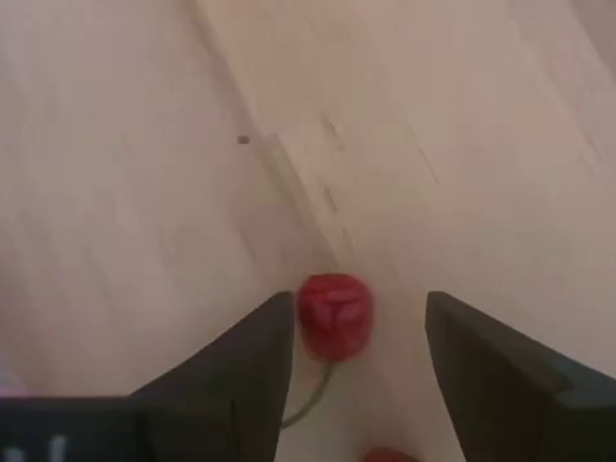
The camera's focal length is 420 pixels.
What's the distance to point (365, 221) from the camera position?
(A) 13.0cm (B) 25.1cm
(A) 13.0cm
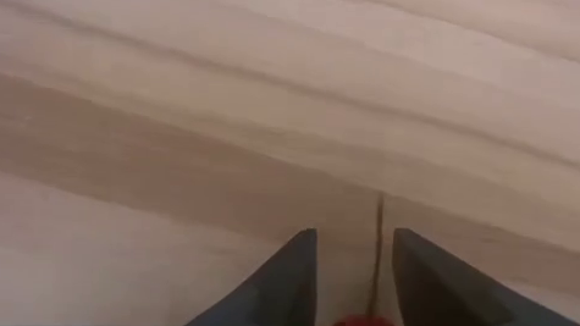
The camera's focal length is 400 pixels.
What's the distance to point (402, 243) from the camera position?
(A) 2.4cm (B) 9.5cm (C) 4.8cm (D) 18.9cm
(B) 9.5cm
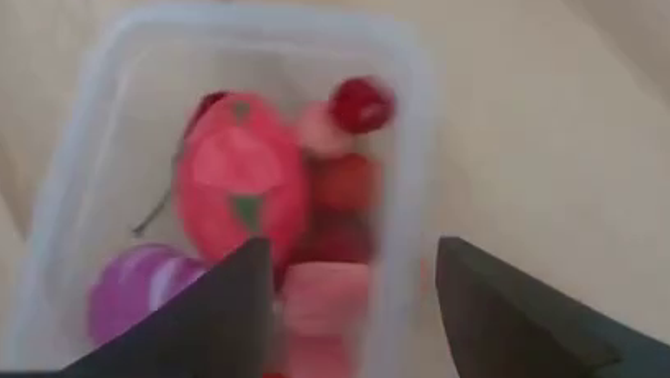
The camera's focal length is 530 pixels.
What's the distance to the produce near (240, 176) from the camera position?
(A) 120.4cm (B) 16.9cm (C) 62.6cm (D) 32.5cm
(B) 16.9cm
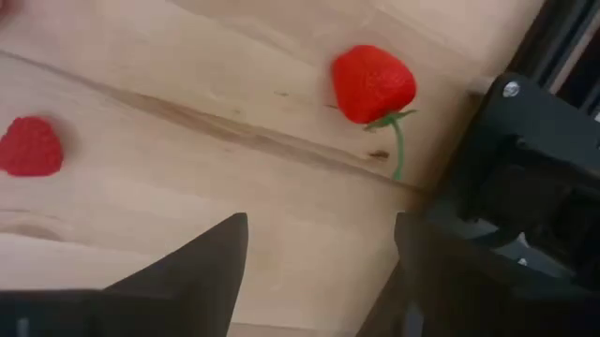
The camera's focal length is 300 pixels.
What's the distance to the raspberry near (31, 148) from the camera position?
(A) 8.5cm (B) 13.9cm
(B) 13.9cm
